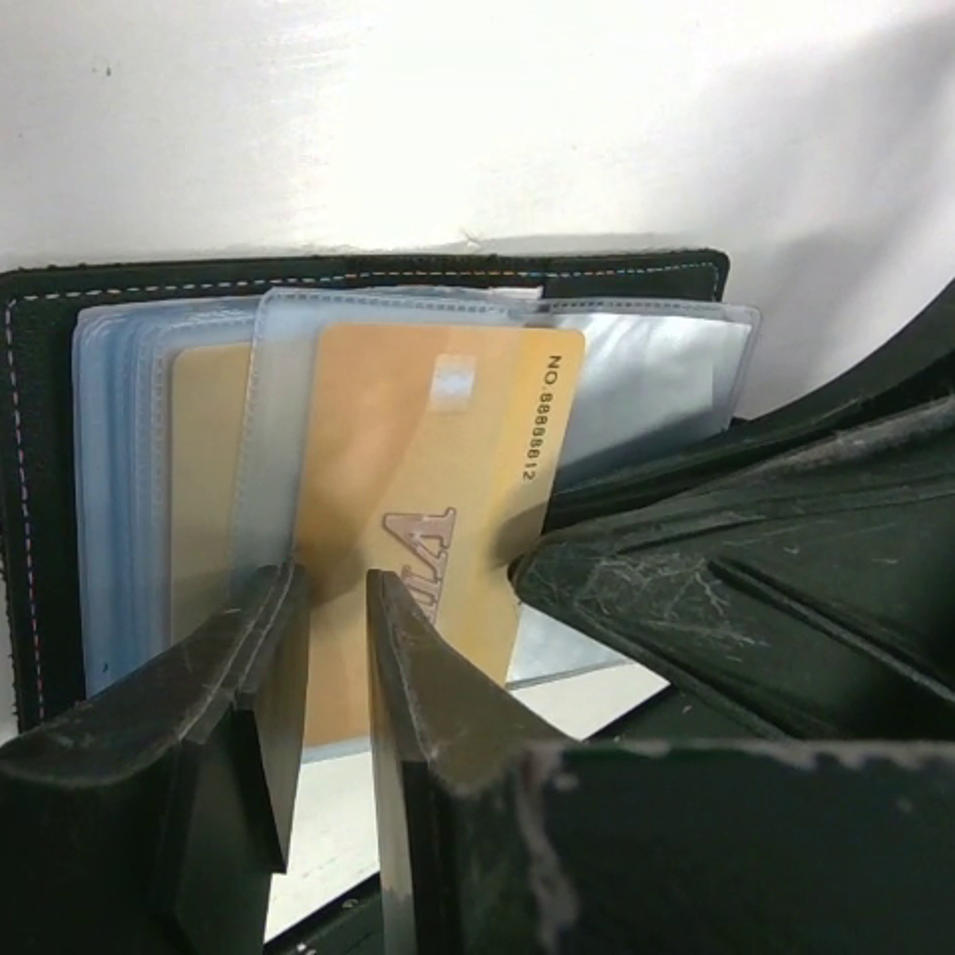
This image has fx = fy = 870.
Looking at this image, is the gold credit card at 442,398 placed to the right or the left of the black card holder at 32,303?
right
Does moving the gripper forward 2 in result in the fingertips stopping short of the gold credit card at 442,398?
No.
